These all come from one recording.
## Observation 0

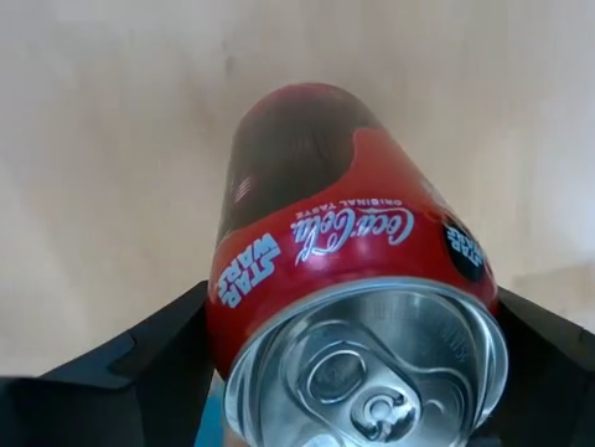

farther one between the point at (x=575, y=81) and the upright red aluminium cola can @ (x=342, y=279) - The point at (x=575, y=81).
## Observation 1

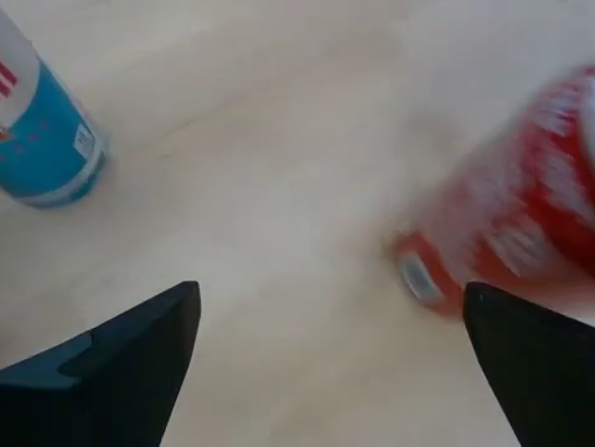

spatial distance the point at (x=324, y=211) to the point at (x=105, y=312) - 11.4 cm.
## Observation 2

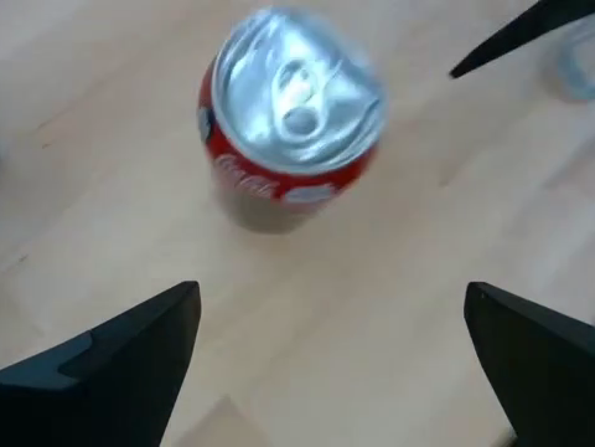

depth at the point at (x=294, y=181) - 13.0 cm.
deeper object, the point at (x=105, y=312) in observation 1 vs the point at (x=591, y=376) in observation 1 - The point at (x=105, y=312) in observation 1.
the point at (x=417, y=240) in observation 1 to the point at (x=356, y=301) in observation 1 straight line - 4.2 cm.
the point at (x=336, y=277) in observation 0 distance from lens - 7.0 cm.
